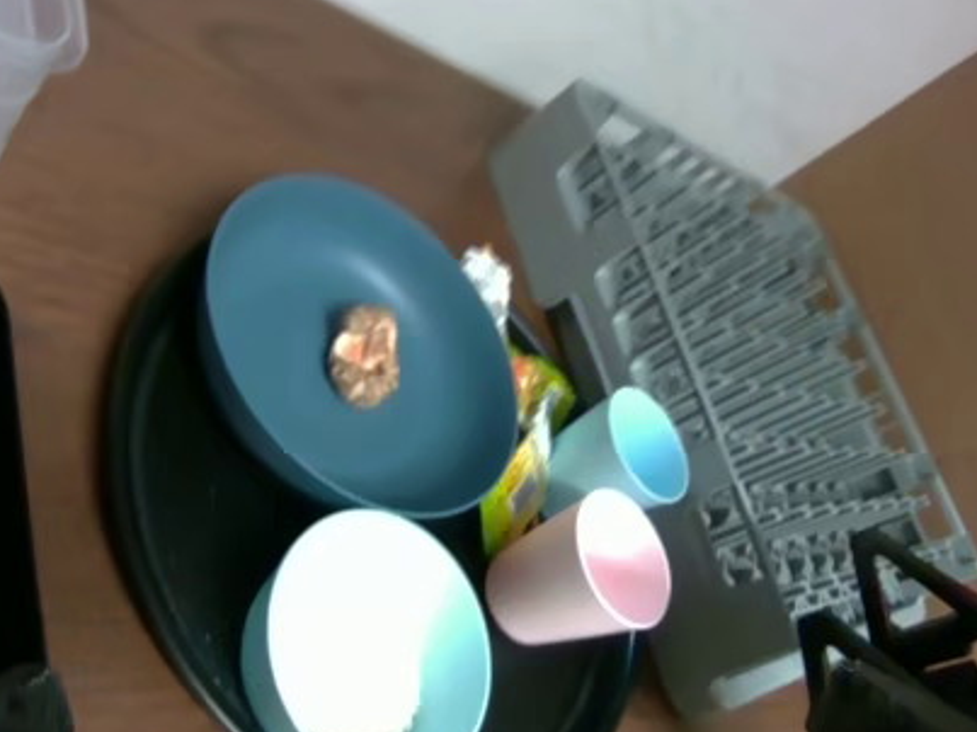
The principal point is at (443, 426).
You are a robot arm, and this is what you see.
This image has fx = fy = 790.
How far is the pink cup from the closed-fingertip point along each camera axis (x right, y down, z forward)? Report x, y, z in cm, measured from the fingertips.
(6.7, 4.2, 29.2)
